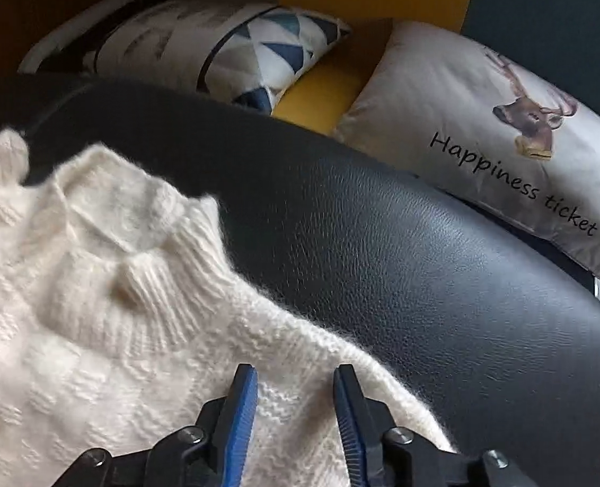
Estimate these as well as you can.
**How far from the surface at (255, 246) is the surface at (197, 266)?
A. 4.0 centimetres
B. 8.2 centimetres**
A

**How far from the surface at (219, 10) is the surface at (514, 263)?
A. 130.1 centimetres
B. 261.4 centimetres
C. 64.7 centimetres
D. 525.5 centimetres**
C

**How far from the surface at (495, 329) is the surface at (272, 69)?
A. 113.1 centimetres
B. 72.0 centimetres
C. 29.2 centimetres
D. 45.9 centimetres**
D

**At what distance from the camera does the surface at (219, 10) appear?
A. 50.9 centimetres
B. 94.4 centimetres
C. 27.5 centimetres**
A

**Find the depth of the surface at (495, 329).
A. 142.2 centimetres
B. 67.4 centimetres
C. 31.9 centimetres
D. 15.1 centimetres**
D

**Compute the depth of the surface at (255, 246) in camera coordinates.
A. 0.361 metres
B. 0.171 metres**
B

